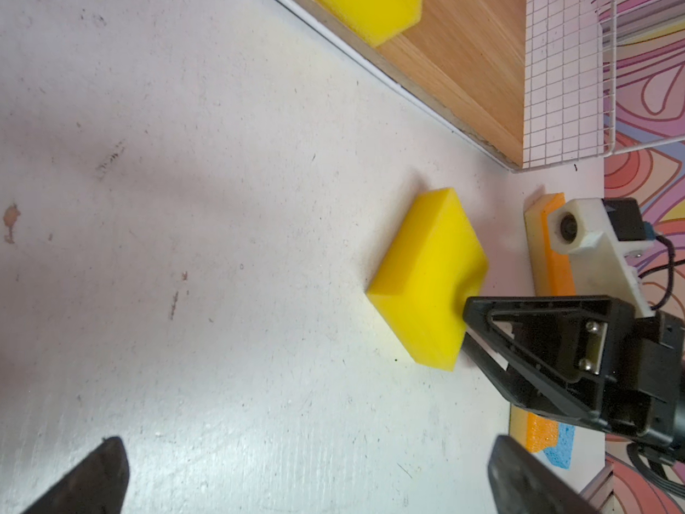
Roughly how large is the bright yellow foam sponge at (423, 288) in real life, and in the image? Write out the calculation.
Actual size ≈ 9.6 cm
Opposite edges: (404, 346), (456, 195)
Apparent size = √((456 - 404)² + (346 - 195)²) = 160 px
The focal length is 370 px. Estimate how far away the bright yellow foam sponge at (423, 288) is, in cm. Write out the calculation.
Distance = focal length × actual size / apparent size = 370 × 9.6 / 160 = 22.2 cm
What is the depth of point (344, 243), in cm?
20.6
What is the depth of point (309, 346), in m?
0.188
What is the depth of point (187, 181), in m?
0.148
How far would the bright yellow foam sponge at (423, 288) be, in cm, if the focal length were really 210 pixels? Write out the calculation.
Distance = focal length × actual size / apparent size = 210 × 9.6 / 160 = 12.6 cm
